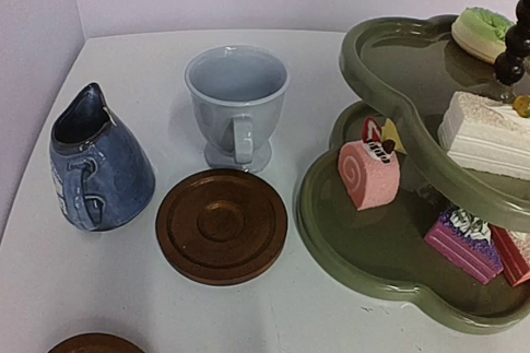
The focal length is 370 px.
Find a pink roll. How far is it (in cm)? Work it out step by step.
Position in the image: (368, 171)
Opposite edges: (362, 141), (378, 206)
Size in pixels = √((378 − 362)² + (206 − 141)²) = 67 px
Physical size ≈ 5.8 cm
Depth = focal length × physical size / size in pixels = 370 × 5.8 / 67 = 32.0 cm
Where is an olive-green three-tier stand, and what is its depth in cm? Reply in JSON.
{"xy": [405, 65], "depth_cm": 26.4}
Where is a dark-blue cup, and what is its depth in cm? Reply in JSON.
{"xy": [102, 168], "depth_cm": 25.4}
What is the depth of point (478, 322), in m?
0.263
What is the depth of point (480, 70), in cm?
26.8
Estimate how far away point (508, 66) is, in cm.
22.2
